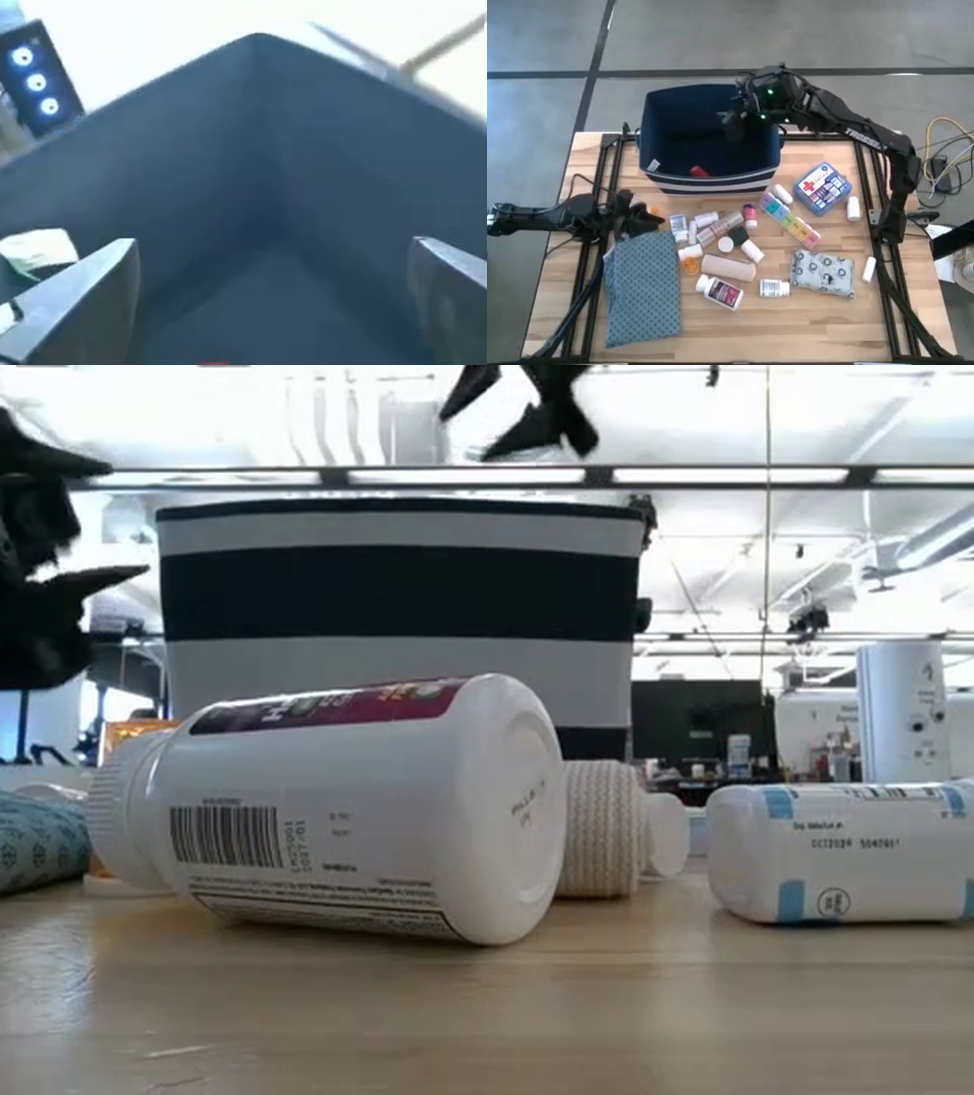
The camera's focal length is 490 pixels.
fingertips to the white slip at (35, 252) along approach axis - 21.3 cm.
L/R of the white slip at (35, 252) w.r.t. gripper - Left.
